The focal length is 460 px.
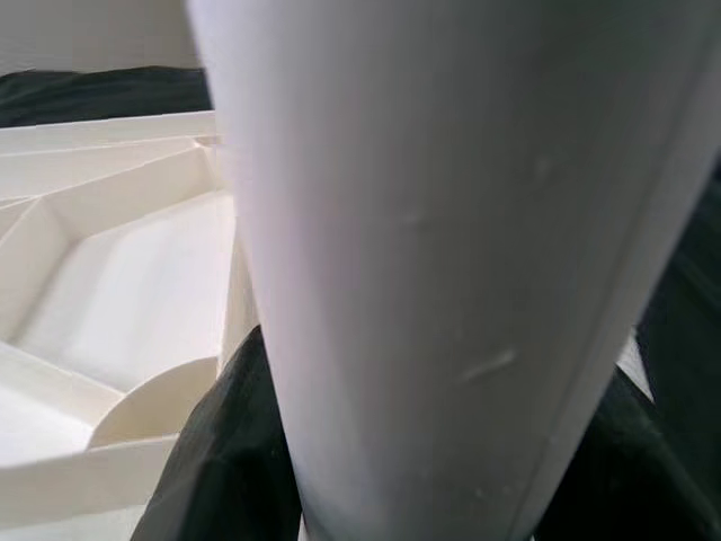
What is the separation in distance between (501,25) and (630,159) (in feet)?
0.06

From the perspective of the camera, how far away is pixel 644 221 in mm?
49

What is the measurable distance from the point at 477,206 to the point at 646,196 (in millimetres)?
19

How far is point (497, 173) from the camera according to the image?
43mm

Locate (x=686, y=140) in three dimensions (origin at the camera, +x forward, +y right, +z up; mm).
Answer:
(45, 33, 12)

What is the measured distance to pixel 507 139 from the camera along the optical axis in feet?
0.14

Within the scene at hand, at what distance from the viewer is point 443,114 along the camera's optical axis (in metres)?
0.04

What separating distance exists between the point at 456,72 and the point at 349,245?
19mm

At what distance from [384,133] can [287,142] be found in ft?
0.03

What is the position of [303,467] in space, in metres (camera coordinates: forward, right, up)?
(0.061, -0.007, -0.027)

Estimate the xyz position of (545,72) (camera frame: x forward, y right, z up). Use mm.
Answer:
(39, 16, 16)

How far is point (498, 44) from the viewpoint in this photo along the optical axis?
3.8cm

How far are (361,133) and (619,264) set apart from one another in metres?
0.03

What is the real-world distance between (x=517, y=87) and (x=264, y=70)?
0.076 ft

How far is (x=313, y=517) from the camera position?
2.56 inches

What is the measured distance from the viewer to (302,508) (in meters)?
0.07

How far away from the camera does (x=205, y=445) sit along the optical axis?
58 mm

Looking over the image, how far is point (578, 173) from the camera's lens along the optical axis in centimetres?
4.3
